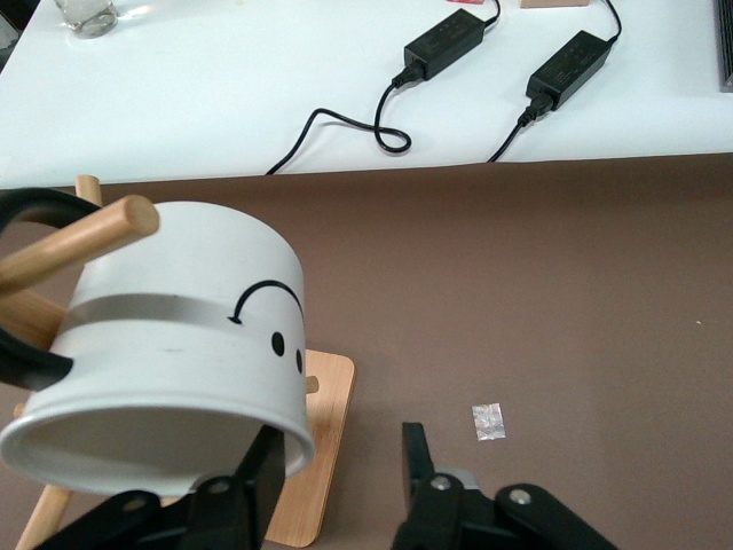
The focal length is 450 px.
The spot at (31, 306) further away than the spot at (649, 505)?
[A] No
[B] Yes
[A] No
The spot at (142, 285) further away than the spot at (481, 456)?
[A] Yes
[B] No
[B] No
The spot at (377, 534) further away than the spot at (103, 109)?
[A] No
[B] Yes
[A] No
